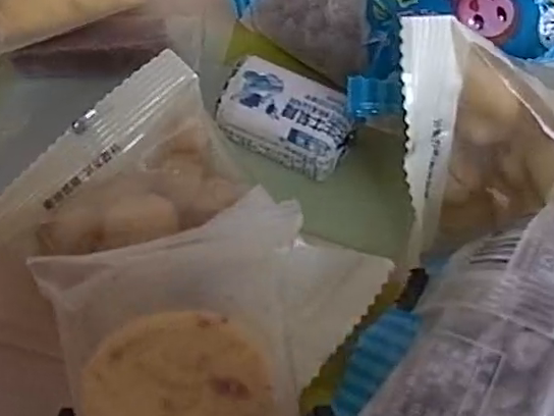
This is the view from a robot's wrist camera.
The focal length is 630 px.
Question: What's the overall length of the small blue-and-white candy?
Answer: 3 centimetres or so.

Question: Which one's further back, the white-edged snack bag or the small blue-and-white candy?
Answer: The small blue-and-white candy is the more distant one.

